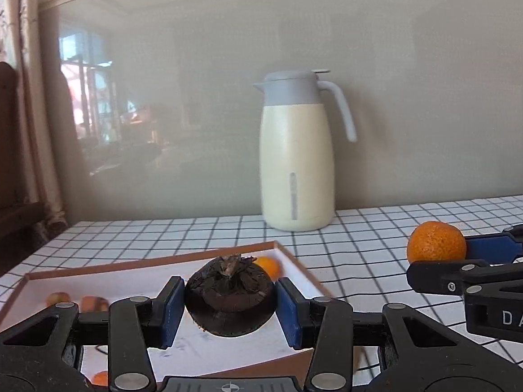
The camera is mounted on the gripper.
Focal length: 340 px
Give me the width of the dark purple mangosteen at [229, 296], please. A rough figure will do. 4 cm.
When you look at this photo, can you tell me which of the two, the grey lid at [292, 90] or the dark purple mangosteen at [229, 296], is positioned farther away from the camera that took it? The grey lid.
